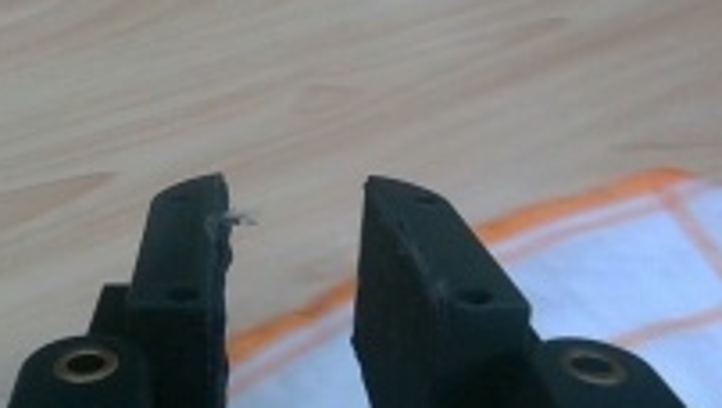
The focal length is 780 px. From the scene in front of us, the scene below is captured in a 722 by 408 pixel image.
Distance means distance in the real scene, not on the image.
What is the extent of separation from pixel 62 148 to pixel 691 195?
192mm

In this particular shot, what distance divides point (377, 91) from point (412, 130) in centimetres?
2.0

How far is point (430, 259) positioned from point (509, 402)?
0.056ft

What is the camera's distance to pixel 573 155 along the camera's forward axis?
260 mm

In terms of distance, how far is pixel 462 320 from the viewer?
7.9cm

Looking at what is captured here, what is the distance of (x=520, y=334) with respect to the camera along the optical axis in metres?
0.08

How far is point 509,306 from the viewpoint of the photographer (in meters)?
0.08

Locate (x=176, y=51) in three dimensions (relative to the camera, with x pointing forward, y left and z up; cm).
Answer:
(25.8, 6.3, 5.2)

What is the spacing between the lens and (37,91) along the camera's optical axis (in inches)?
9.30

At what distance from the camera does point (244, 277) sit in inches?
8.23

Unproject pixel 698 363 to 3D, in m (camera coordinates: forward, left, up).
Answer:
(0.220, -0.087, -0.042)

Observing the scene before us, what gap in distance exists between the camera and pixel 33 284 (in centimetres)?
19.5

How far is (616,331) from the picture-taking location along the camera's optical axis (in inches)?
8.72

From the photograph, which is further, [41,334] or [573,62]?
[573,62]

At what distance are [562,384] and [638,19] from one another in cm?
26.3

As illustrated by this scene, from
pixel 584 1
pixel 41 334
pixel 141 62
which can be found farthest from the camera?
pixel 584 1

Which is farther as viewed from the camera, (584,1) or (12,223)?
(584,1)

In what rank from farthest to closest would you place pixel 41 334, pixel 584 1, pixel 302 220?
1. pixel 584 1
2. pixel 302 220
3. pixel 41 334

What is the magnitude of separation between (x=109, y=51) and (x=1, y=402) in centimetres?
12.6

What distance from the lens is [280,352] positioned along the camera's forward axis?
7.79 inches

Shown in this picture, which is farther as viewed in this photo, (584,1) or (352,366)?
(584,1)

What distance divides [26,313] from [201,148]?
0.241ft

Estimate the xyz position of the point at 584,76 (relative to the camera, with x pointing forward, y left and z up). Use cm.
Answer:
(28.4, -7.4, 4.3)
